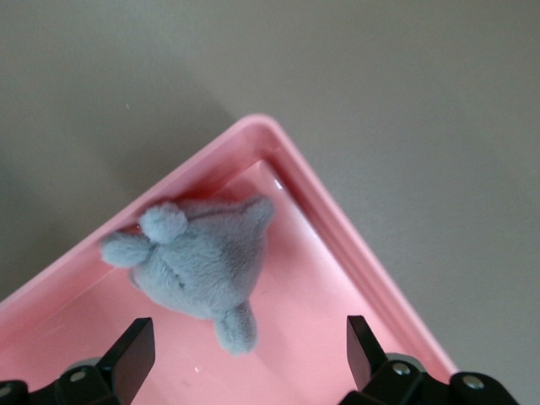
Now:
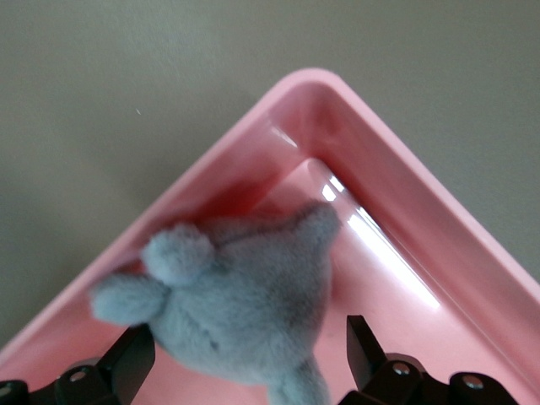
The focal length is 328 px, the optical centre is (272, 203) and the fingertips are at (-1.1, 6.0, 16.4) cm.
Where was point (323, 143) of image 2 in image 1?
[270, 152]
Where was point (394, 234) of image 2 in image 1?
[316, 222]
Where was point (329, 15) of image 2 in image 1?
[287, 51]
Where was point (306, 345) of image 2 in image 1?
[244, 291]
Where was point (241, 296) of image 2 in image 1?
[202, 253]
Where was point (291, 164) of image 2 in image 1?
[247, 163]
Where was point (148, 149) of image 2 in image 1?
[133, 138]
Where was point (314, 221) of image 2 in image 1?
[257, 208]
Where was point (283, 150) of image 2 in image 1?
[241, 156]
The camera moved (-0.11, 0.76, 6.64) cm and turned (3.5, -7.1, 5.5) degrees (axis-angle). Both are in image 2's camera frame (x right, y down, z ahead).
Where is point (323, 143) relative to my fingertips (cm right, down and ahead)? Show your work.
Match in image 1: (270, 152)
Lens distortion: small
With the camera's turn undone = (270, 152) rotated by (-3.5, 7.1, -5.5) degrees = (307, 171)
Shift in y = 171 - 143 = 28 px
Pixels from centre = 171 - 203 = -32 px
Depth = (focal length * move down - pixels from centre * move ahead) / shift = (328 * 0.76 - (-32) * 6.64) / 28 = (249.28 - (-212.48)) / 28 = 461.76 / 28 = 16.5 cm
Right of the camera = (x - centre x) * depth / focal length = (323 - 272) * 16.5 / 328 = 2.6 cm
Down from the camera = (y - centre y) * depth / focal length = (143 - 203) * 16.5 / 328 = -3.0 cm
From the fingertips = (right, down, depth) - fingertips = (2.6, -3.0, 16.5) - (-1.1, 6.0, 16.4) = (3.7, -9.0, 0.1) cm
Would the fingertips close on that exact spot? no
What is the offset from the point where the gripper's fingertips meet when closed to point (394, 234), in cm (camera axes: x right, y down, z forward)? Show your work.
Match in image 1: (316, 222)
Lens distortion: small
With the camera's turn undone = (316, 222) rotated by (-3.5, 7.1, -5.5) degrees = (361, 236)
Shift in x = 361 - 394 = -33 px
Pixels from centre = 361 - 272 = 89 px
Depth = (focal length * move right - pixels from centre * move ahead) / shift = (328 * (-0.11) - 89 * 6.64) / (-33) = (-36.08 - 590.96) / (-33) = -627.04 / (-33) = 19.0 cm
Right of the camera = (x - centre x) * depth / focal length = (394 - 272) * 19.0 / 328 = 7.1 cm
Down from the camera = (y - centre y) * depth / focal length = (234 - 203) * 19.0 / 328 = 1.8 cm
From the fingertips = (right, down, depth) - fingertips = (7.1, 1.8, 19.0) - (-1.1, 6.0, 16.4) = (8.2, -4.2, 2.6) cm
Would the fingertips close on that exact spot? no
